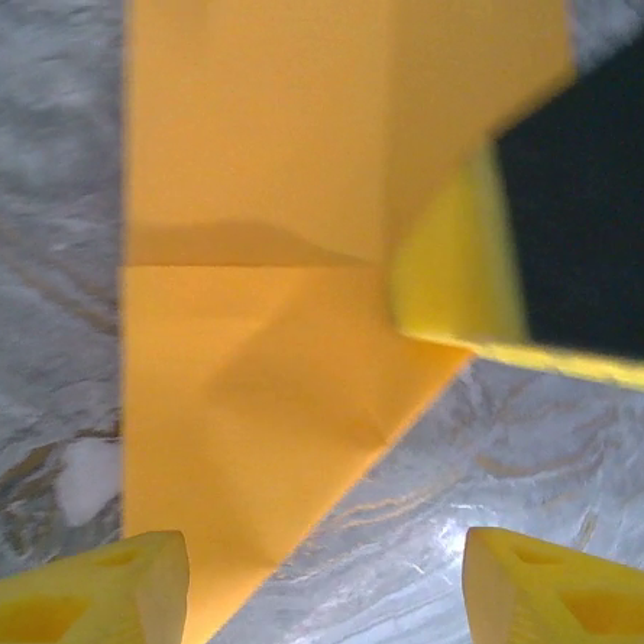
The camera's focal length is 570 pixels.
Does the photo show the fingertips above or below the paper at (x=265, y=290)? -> Below.
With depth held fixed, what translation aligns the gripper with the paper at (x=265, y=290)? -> Left: 14 millimeters, then up: 25 millimeters.
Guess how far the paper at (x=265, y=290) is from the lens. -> 137 millimeters.
